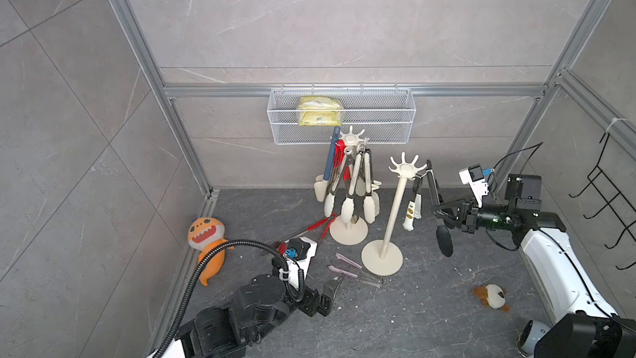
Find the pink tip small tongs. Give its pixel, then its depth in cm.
(368, 278), 98.1 cm
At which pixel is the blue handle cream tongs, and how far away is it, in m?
(321, 184), 0.914 m
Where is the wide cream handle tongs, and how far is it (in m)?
(368, 201), 0.876 m
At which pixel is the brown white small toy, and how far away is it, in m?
(493, 296), 0.903 m
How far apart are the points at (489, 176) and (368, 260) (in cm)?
47.8
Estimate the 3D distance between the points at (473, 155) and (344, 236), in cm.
58.5
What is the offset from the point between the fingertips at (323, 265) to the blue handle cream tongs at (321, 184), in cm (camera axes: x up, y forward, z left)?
19.6, 27.7, 1.8
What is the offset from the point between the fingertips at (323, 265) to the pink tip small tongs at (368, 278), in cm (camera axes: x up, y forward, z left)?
-10.0, 34.4, -13.1
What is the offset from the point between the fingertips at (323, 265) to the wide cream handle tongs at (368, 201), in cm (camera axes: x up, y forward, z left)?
14.6, 23.8, -12.2
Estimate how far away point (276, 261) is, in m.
0.593
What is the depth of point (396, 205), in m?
0.809
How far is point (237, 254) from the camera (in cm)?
103.9
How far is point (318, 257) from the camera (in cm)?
102.8
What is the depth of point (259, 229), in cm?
110.3
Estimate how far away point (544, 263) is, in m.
0.524
